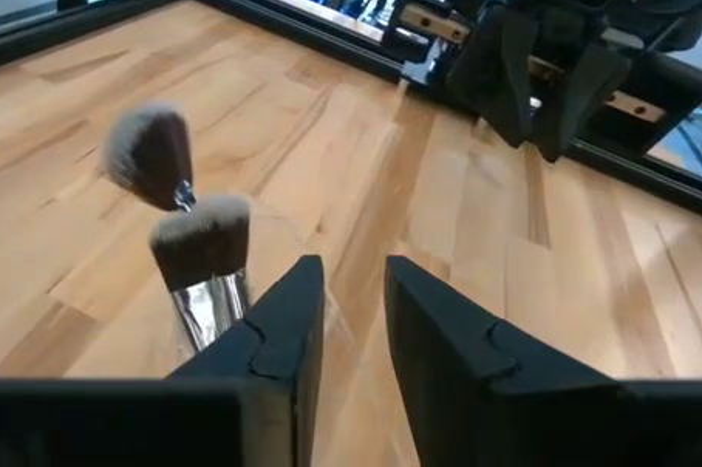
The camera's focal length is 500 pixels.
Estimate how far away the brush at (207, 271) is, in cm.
17.2
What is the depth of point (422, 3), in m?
0.295
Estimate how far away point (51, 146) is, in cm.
36.1
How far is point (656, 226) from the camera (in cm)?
54.0
